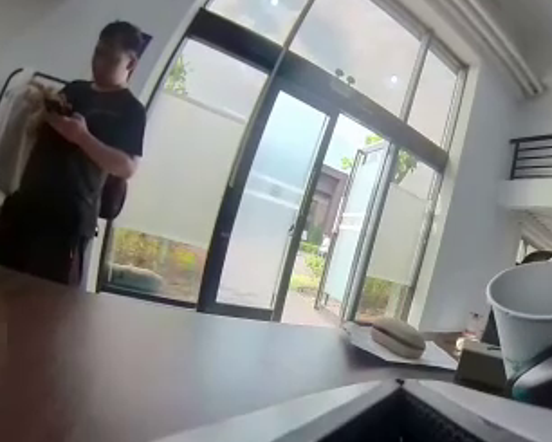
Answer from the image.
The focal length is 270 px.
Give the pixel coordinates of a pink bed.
I can't answer that: there isn't a pink bed in the photo.
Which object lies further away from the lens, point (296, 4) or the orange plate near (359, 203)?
This photo doesn't show any orange plate.
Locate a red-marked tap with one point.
I don't see the red-marked tap anywhere in the frame.
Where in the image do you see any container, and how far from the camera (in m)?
(545, 305), 0.12 m
